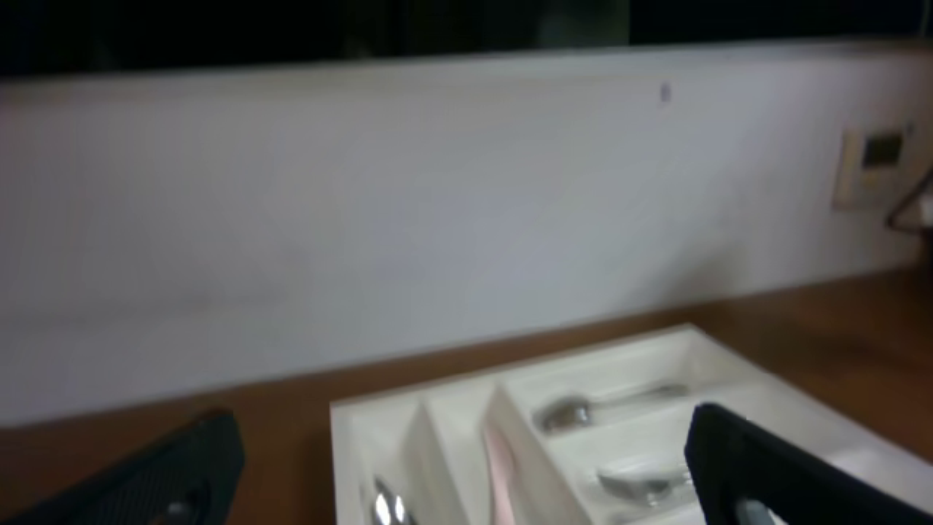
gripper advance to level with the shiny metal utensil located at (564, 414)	0.314 meters
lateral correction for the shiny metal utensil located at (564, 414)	right
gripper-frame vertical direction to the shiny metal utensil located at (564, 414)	down
